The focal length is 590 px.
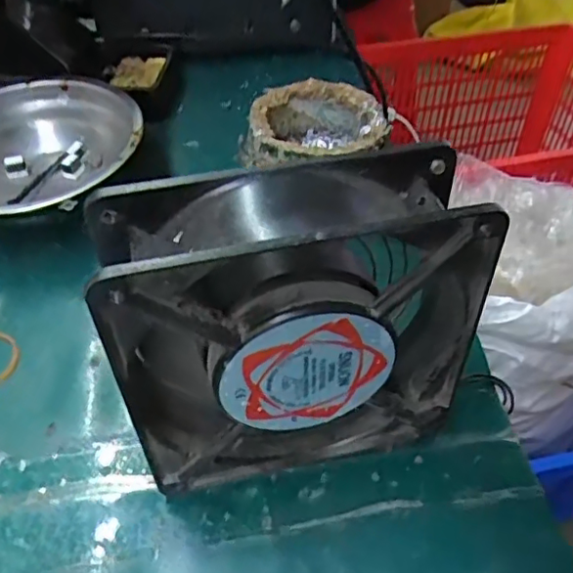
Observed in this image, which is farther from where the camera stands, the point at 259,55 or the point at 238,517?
the point at 259,55

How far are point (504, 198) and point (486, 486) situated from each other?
65.1 centimetres

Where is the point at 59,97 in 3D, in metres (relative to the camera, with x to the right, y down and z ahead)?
(-0.145, -0.120, 0.378)

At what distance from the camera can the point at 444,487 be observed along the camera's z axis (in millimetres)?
232

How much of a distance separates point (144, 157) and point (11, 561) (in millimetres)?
228

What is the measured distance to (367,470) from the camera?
23.8cm

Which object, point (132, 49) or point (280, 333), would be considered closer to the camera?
point (280, 333)

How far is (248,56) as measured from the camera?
0.477 m

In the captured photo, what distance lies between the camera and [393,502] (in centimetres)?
22.8

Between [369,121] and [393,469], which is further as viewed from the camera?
[369,121]

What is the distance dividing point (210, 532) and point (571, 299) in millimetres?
586

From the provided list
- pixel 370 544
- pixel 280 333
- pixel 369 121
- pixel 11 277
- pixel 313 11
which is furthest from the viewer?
pixel 313 11

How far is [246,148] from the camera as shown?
0.349m

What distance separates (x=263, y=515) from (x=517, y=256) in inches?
23.56

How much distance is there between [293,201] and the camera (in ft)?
0.586

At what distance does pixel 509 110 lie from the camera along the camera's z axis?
5.089ft

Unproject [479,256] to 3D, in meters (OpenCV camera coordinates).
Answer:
(0.059, -0.009, 0.178)

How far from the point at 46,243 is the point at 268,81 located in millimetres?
224

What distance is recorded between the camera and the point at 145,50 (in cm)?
44.9

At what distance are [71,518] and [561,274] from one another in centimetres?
63.8

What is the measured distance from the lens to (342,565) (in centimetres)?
21.2

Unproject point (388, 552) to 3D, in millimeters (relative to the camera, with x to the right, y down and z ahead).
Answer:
(38, 99, 215)

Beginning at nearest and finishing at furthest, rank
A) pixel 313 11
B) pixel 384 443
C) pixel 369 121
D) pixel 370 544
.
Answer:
1. pixel 370 544
2. pixel 384 443
3. pixel 369 121
4. pixel 313 11
